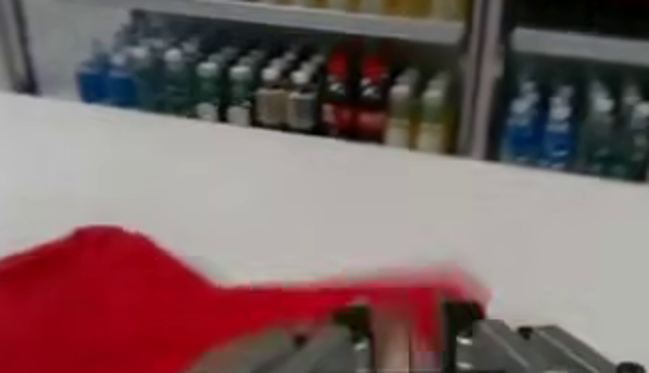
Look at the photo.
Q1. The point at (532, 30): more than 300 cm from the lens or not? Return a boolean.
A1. False

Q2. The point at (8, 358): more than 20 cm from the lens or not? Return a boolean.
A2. True

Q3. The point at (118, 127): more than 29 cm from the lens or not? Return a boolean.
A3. True

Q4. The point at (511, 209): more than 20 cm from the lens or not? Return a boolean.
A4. True

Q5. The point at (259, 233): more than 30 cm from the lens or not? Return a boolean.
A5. True

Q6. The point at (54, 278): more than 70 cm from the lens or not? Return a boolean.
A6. False

